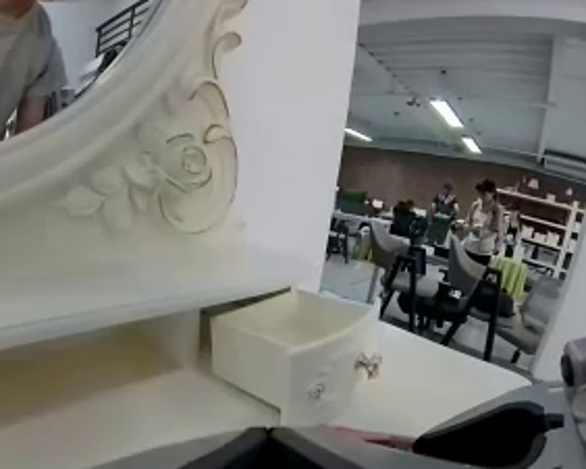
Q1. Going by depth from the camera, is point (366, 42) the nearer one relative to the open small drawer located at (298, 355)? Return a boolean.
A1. false

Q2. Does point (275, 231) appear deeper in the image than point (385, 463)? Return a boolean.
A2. true

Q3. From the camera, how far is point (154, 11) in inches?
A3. 10.7 inches

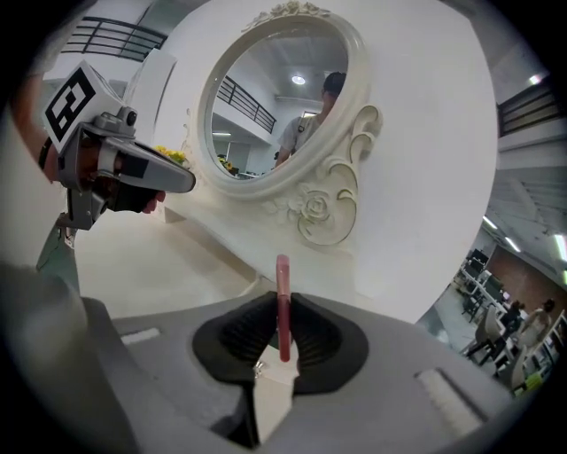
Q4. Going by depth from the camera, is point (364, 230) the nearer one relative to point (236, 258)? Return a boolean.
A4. true

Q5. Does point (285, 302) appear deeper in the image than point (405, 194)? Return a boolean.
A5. false

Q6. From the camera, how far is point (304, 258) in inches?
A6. 10.5 inches

